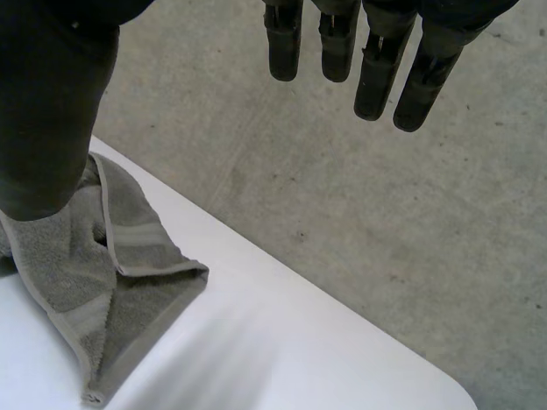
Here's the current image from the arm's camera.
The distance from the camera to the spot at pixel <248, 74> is 0.708m.
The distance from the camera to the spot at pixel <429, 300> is 0.677m.
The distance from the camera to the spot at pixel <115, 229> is 0.448m.
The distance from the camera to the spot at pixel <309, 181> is 0.707m.
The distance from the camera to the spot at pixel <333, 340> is 0.581m.
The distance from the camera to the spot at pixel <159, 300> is 0.430m.
